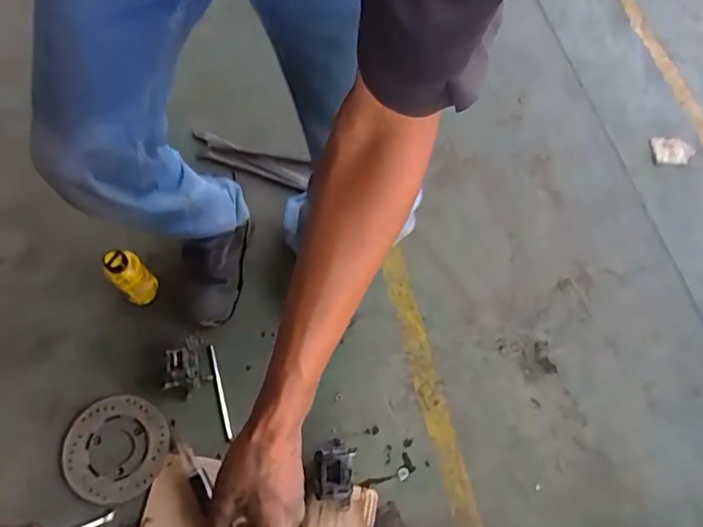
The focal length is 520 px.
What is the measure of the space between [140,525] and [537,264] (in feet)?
2.918

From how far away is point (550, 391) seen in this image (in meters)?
0.992

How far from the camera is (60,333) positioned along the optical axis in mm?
1028

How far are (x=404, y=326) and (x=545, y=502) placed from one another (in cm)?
39.1

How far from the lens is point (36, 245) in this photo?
3.566ft

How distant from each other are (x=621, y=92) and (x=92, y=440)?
1.388m

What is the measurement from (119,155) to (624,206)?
3.452 ft

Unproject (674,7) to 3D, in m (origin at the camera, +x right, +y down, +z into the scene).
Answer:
(0.922, -0.733, 1.497)

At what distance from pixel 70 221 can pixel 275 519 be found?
3.082 feet

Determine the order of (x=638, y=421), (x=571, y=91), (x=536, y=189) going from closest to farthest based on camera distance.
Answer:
1. (x=638, y=421)
2. (x=536, y=189)
3. (x=571, y=91)

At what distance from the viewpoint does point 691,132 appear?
1242 mm

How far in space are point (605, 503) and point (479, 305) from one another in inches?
15.88

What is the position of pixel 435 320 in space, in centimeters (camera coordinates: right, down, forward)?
(16.5, 11.3, 103.0)

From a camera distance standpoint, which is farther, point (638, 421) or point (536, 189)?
point (536, 189)

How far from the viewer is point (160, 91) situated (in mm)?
617

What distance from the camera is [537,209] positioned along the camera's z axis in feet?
3.753

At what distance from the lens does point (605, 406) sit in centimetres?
108.5

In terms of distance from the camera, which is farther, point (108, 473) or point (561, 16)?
point (561, 16)

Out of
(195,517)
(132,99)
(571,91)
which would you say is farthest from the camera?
(571,91)

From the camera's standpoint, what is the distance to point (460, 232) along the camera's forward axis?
110.2 centimetres

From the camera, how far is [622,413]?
1.048 metres

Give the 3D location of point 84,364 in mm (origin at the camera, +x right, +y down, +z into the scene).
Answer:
(-515, 195, 1012)
